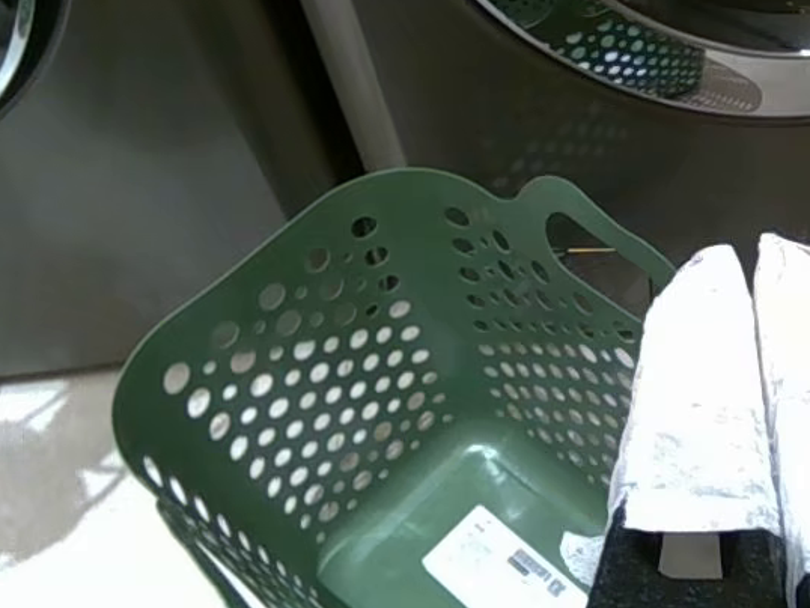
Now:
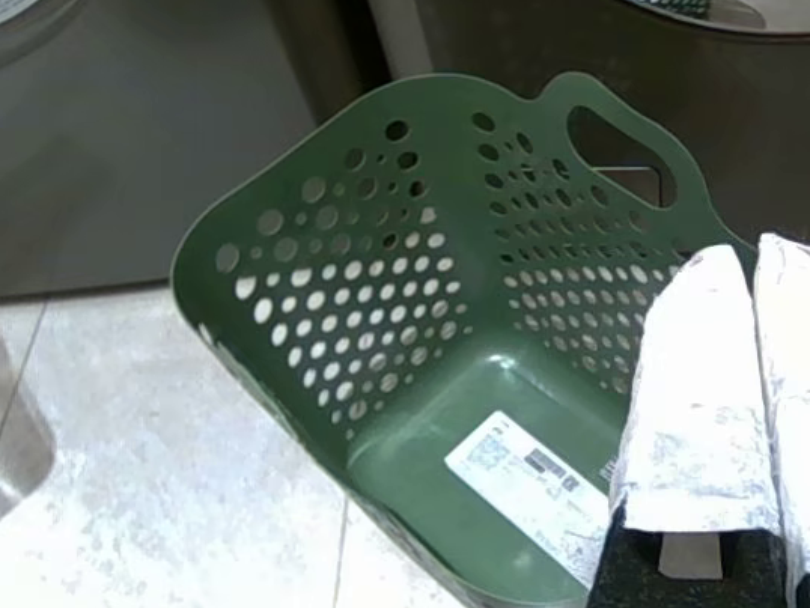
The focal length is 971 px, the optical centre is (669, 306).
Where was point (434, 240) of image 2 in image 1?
[407, 332]
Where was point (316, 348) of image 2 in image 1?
[281, 455]
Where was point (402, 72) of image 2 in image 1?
[372, 164]
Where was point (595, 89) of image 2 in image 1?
[573, 196]
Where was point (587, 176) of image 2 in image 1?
[568, 282]
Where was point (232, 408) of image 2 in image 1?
hidden
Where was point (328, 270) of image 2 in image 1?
[292, 375]
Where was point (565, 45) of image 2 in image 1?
[550, 138]
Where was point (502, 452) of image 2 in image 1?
[483, 552]
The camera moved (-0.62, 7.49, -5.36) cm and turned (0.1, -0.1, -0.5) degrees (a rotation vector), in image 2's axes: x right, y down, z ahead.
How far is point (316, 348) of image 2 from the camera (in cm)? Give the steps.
Match in image 1: (281, 455)
Lens distortion: small
Without the rotation = (281, 455) rotated by (-0.1, 0.1, 0.5) degrees = (282, 453)
Parallax in y = 453 − 348 = 105 px
Pixels from centre = 453 − 306 = 147 px
Depth = (focal length × move down − pixels from centre × move ahead) / parallax = (971 × 7.49 − 147 × (-5.36)) / 105 = (7272.79 − (-787.92)) / 105 = 8060.71 / 105 = 76.8 cm
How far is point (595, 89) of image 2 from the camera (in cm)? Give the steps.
Match in image 1: (573, 196)
Lens distortion: small
Without the rotation = (573, 196) rotated by (-0.1, 0.1, 0.5) degrees = (576, 197)
Parallax in y = 197 − 89 = 108 px
Pixels from centre = 197 − 306 = -109 px
Depth = (focal length × move down − pixels from centre × move ahead) / parallax = (971 × 7.49 − (-109) × (-5.36)) / 108 = (7272.79 − 584.24) / 108 = 6688.55 / 108 = 61.9 cm
